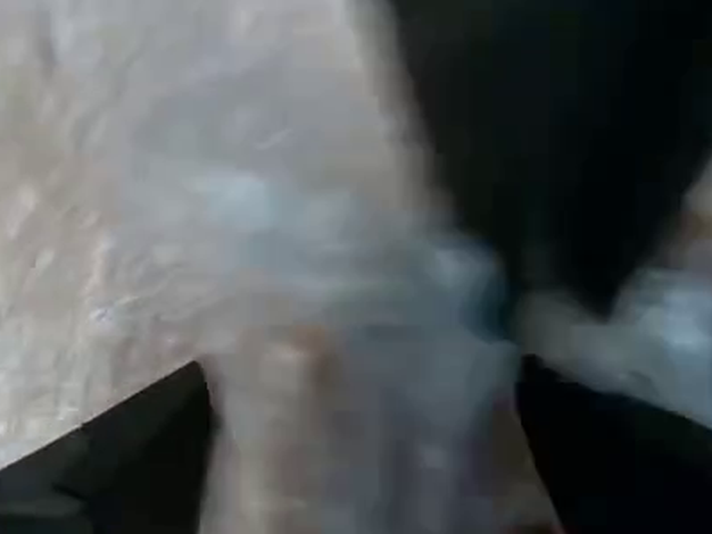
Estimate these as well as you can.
For the spot at pixel column 13, row 216 versus the spot at pixel column 541, row 342, the deeper object is the spot at pixel column 541, row 342.
The picture puts the spot at pixel column 604, row 379 at a depth of 19.6 centimeters.
From the camera's viewpoint, the closer of the spot at pixel column 116, row 233 and the spot at pixel column 664, row 445 is the spot at pixel column 664, row 445.
The distance between the lens and the spot at pixel column 395, row 518 is 17.9 centimeters.
The depth of the spot at pixel column 266, row 108 is 18.4 centimeters.
